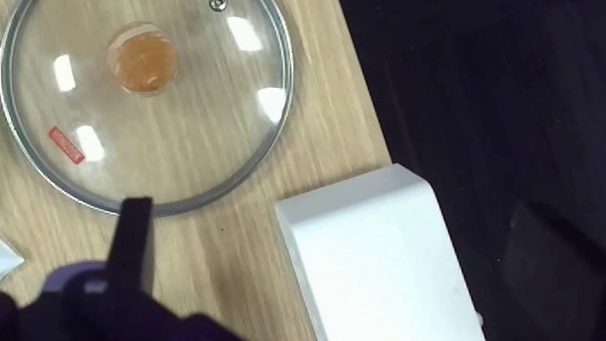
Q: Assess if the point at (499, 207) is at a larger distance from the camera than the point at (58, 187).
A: Yes
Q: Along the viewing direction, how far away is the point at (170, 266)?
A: 384 mm
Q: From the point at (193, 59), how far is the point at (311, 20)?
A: 76 mm
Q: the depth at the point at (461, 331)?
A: 360 mm
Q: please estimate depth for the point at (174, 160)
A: 382 mm
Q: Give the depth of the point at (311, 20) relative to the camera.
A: 401 mm
